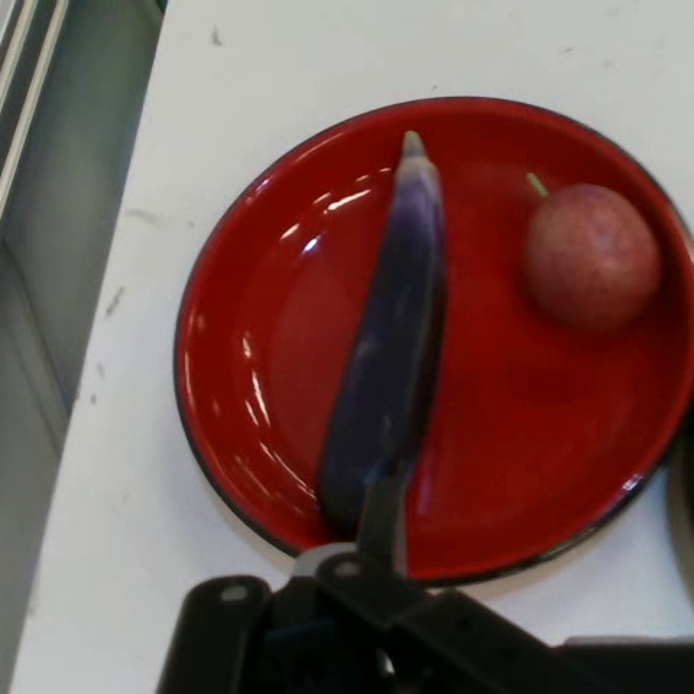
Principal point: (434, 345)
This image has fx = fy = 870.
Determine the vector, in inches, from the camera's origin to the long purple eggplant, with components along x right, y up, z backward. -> (-1.0, -1.3, -14.6)
